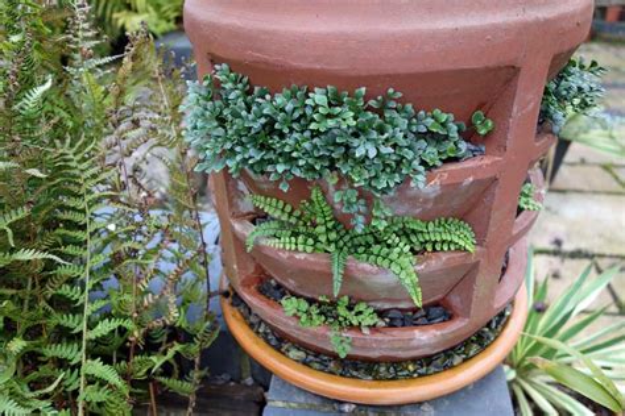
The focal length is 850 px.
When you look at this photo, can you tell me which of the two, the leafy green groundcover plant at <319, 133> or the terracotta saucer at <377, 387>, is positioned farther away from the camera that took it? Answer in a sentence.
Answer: That would be the terracotta saucer.
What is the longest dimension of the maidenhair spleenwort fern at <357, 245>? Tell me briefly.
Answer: Around 23.1 cm long.
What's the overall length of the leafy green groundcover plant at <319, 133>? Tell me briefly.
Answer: 28.8 cm.
